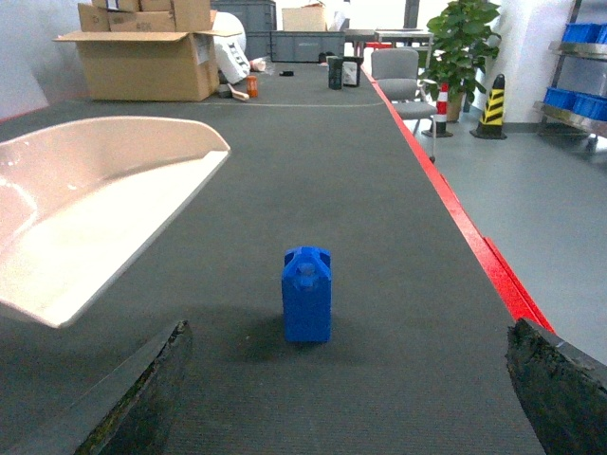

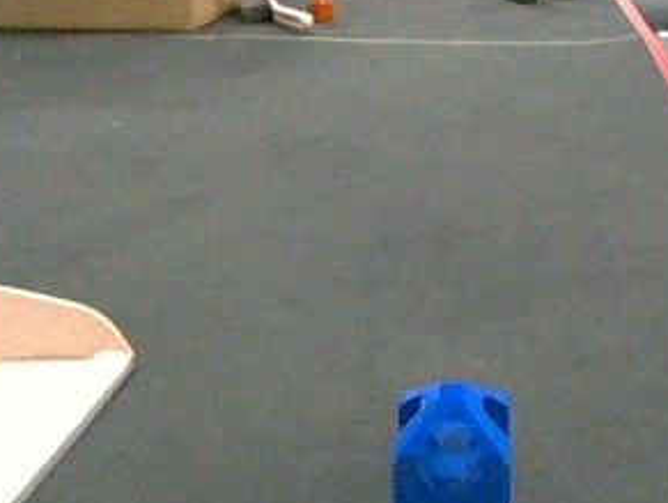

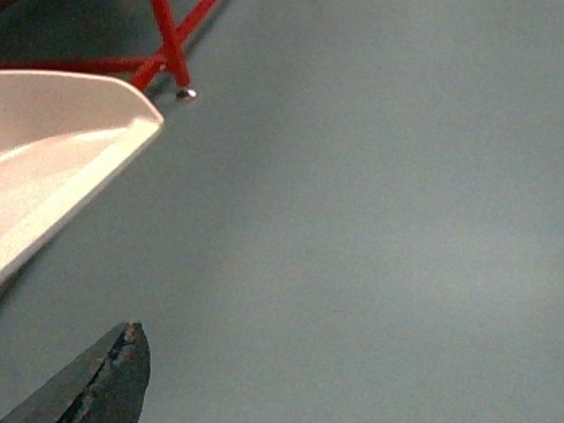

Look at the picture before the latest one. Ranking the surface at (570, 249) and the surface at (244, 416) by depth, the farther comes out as the surface at (570, 249).
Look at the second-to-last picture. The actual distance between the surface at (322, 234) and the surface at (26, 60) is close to 82.2 centimeters.
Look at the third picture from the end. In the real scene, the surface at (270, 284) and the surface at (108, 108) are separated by 126.3 centimeters, point to point.
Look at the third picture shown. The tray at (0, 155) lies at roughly 39.9 centimeters from the camera.
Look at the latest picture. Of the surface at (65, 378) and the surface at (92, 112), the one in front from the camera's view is the surface at (65, 378).
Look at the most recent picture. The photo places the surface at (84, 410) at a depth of 8.4 centimeters.
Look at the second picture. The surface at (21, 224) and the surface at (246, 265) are 22.8 centimeters apart.
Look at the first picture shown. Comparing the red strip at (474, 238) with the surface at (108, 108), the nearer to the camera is the red strip at (474, 238).
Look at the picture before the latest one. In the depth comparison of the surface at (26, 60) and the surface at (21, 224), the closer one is the surface at (21, 224).
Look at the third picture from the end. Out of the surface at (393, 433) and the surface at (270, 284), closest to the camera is the surface at (393, 433).
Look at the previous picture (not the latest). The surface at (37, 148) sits 102.5 centimeters from the camera.
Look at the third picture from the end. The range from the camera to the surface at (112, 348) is 37.3 centimeters.
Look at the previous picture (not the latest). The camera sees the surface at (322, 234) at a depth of 77.0 centimeters.
